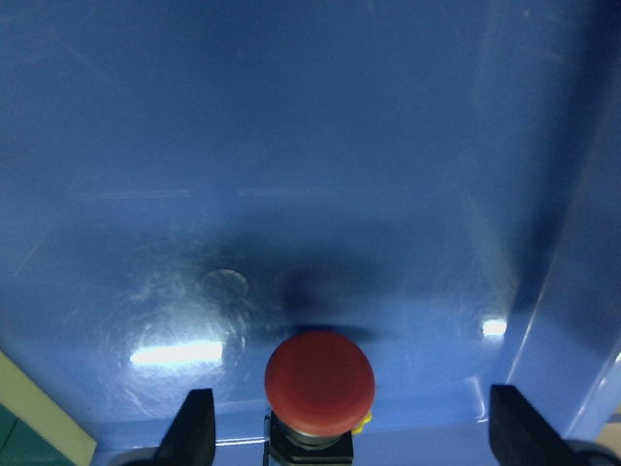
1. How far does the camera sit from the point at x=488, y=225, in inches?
about 5.4 inches
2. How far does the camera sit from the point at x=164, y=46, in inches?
about 3.9 inches
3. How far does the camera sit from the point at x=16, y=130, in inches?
about 4.3 inches
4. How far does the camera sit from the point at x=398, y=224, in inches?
about 5.3 inches
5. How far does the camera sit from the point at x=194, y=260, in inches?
about 5.5 inches
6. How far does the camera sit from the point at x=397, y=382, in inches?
about 7.5 inches
